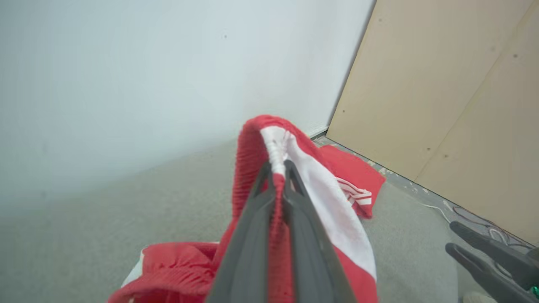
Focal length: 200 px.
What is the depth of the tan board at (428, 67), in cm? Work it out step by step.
True size ≈ 50.5 cm
Opposite edges: (367, 30), (473, 94)
Apparent size = √((473 - 367)² + (94 - 30)²) = 124 px
Distance from the camera = focal length · true size / apparent size = 200 · 50.5 / 124 = 81.5 cm
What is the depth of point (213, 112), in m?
0.612
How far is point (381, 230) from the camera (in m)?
0.396
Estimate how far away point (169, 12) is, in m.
0.402
